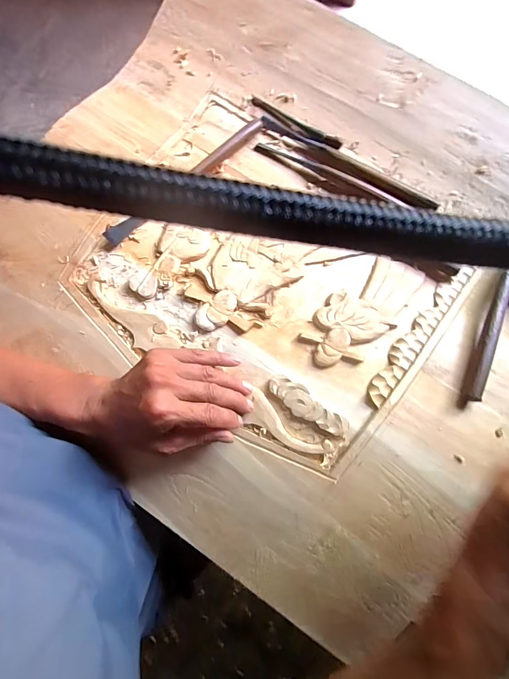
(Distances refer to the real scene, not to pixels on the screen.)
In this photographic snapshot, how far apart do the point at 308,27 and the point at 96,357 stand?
0.522m

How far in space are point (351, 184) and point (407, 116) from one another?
124mm

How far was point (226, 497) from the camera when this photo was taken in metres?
0.373

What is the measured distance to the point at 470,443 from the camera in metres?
0.365

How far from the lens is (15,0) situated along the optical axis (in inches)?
48.56

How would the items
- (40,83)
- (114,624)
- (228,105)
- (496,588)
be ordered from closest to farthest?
(496,588), (114,624), (228,105), (40,83)

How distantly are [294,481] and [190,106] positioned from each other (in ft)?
1.682

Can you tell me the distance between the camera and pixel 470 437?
1.204 feet

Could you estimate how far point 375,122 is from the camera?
468mm

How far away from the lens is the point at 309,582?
0.362m

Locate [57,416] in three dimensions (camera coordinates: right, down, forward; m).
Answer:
(-0.193, 0.076, 0.340)

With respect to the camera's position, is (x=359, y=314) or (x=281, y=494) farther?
(x=359, y=314)

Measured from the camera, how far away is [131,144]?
0.453 metres

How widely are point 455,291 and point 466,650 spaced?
351 millimetres

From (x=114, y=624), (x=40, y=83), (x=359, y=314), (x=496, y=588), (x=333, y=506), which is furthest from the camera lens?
(x=40, y=83)

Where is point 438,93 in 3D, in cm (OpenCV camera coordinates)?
(24.1, -32.3, 45.4)

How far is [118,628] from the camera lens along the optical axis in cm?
28.0

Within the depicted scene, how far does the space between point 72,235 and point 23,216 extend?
0.232ft

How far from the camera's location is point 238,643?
805mm

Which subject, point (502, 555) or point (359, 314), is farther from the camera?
point (359, 314)

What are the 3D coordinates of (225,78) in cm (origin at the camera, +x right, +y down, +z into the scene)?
(-4.2, -37.4, 49.7)

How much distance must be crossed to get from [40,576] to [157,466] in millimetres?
155

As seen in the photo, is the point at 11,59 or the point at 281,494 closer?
the point at 281,494
